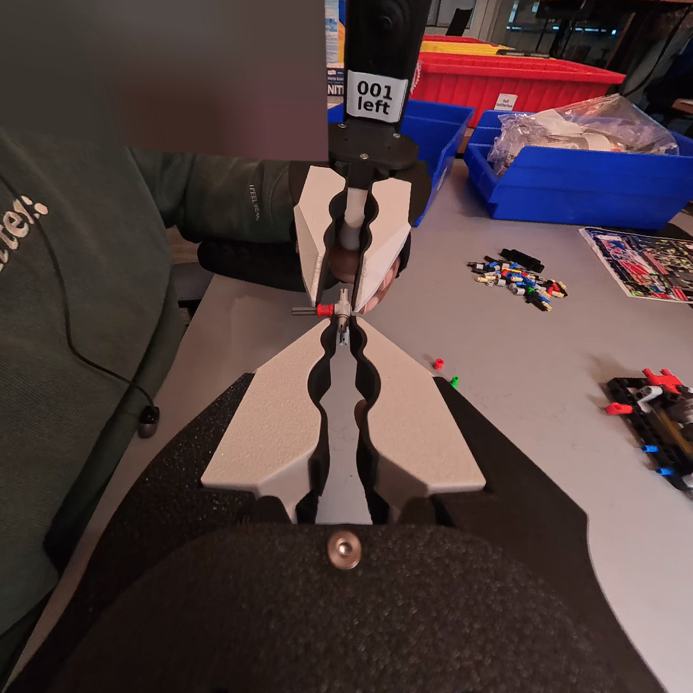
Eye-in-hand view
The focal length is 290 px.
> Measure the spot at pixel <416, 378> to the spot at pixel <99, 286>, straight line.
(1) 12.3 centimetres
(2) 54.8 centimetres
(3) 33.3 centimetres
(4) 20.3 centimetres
4
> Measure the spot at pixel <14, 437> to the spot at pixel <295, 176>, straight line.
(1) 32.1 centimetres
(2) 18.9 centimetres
2
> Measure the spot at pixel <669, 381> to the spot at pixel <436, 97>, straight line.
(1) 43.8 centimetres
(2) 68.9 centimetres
2
